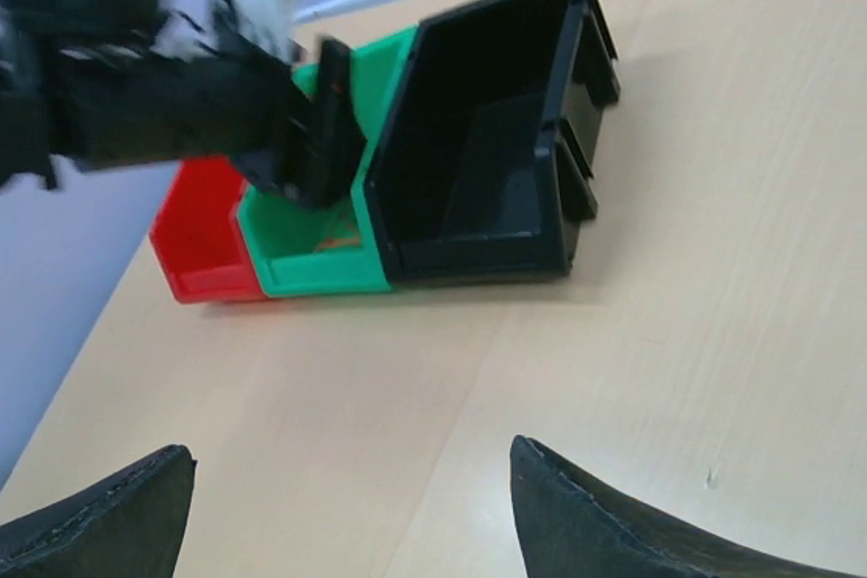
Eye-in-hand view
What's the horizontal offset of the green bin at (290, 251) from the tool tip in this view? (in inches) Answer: 2.1 in left
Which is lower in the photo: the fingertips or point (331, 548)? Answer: point (331, 548)
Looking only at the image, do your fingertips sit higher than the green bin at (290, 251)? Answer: nope
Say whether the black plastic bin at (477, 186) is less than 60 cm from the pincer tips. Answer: yep
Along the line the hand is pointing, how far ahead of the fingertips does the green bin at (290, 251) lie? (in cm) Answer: ~29.4 cm
